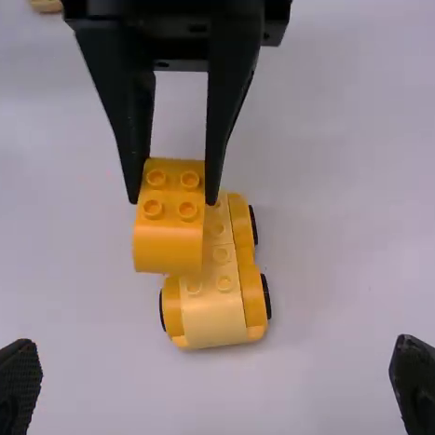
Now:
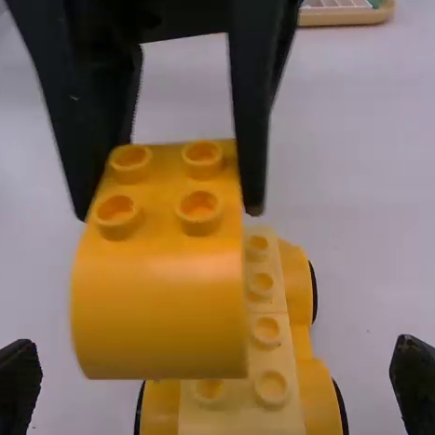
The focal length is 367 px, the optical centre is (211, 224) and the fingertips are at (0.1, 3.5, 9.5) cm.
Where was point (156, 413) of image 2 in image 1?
[169, 299]
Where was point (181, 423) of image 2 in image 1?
[182, 305]
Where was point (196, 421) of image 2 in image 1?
[189, 303]
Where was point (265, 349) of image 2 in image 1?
[220, 264]
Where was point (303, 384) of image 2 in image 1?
[242, 279]
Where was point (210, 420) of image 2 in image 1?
[196, 302]
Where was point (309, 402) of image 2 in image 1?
[246, 288]
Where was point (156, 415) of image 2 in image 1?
[169, 301]
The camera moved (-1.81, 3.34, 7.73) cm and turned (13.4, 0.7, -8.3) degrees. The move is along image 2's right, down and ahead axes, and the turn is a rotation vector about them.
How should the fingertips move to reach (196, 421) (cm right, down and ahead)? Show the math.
Match in image 1: (189, 303)
Lens distortion: small
Corrected for the turn = (189, 303) rotated by (-13.4, -0.7, 8.3) degrees = (164, 394)
Parallax in x = 164 − 196 = -32 px
Pixels from centre = 164 − 211 = -47 px
Depth = (focal length × move right − pixels from centre × move ahead) ÷ parallax = (367 × (-1.81) − (-47) × 7.73) ÷ (-32) = (-664.27 − (-363.31)) ÷ (-32) = -300.96 ÷ (-32) = 9.4 cm
Right of the camera = (x − centre x) × depth ÷ focal length = (196 − 211) × 9.4 ÷ 367 = -0.4 cm
Down from the camera = (y − centre y) × depth ÷ focal length = (421 − 224) × 9.4 ÷ 367 = 5.0 cm
Offset = (right, down, depth) − fingertips = (-0.4, 5.0, 9.4) − (0.1, 3.5, 9.5) = (-0.5, 1.5, -0.1) cm
Is that point where the fingertips would close? maybe
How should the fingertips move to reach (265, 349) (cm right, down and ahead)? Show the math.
Match in image 1: (220, 264)
Lens distortion: small
Corrected for the turn = (220, 264) rotated by (-13.4, -0.7, 8.3) degrees = (203, 355)
Parallax in x = 203 − 265 = -62 px
Pixels from centre = 203 − 211 = -8 px
Depth = (focal length × move right − pixels from centre × move ahead) ÷ parallax = (367 × (-1.81) − (-8) × 7.73) ÷ (-62) = (-664.27 − (-61.84)) ÷ (-62) = -602.43 ÷ (-62) = 9.7 cm
Right of the camera = (x − centre x) × depth ÷ focal length = (265 − 211) × 9.7 ÷ 367 = 1.4 cm
Down from the camera = (y − centre y) × depth ÷ focal length = (349 − 224) × 9.7 ÷ 367 = 3.3 cm
Offset = (right, down, depth) − fingertips = (1.4, 3.3, 9.7) − (0.1, 3.5, 9.5) = (1.3, -0.2, 0.2) cm
Is that point where the fingertips would close? yes
